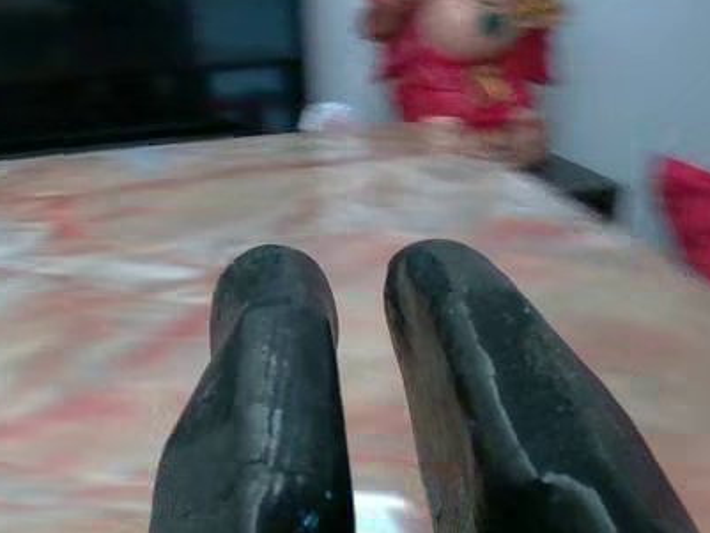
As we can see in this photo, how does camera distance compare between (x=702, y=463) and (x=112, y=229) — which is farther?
(x=112, y=229)

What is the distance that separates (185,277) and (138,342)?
0.082m

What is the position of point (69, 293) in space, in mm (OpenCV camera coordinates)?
(-170, 16, 408)

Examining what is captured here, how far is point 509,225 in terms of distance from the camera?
0.491 metres

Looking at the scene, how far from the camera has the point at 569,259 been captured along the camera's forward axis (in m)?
0.428

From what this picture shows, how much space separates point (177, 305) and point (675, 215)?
0.718 meters

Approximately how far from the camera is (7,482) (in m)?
0.242

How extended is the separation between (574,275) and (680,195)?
0.575 meters

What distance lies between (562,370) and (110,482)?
21.2cm

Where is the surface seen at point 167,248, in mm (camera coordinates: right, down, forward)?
(-127, -12, 471)

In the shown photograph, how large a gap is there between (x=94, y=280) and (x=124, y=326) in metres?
0.077

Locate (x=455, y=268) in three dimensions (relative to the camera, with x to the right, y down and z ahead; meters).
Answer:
(0.012, 0.000, 0.087)

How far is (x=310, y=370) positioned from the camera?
70 millimetres

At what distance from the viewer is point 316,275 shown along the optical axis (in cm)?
10.0

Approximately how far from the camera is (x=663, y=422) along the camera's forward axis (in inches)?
10.81

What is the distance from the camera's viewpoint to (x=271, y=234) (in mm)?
488

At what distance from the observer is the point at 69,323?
14.51 inches

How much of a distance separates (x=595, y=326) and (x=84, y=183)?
522 mm

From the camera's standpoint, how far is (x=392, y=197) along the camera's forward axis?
1.860ft
